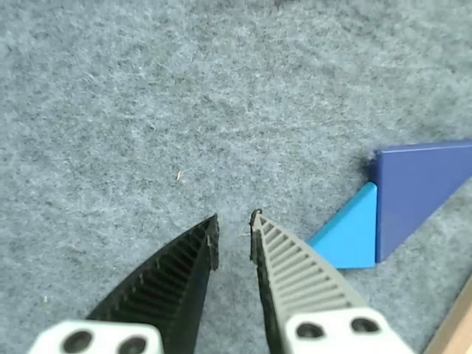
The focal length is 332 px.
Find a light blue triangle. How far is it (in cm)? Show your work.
Location: (346, 236)
Edges: (338, 211), (375, 247)
Span in the image = √((375 − 338)² + (247 − 211)²) = 52 px
Physical span ≈ 2.0 cm
Distance from the camera = focal length × physical span / span in the image = 332 × 2.0 / 52 = 12.8 cm
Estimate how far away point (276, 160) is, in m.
0.136
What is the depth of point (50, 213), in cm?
14.2
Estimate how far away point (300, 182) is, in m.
0.137
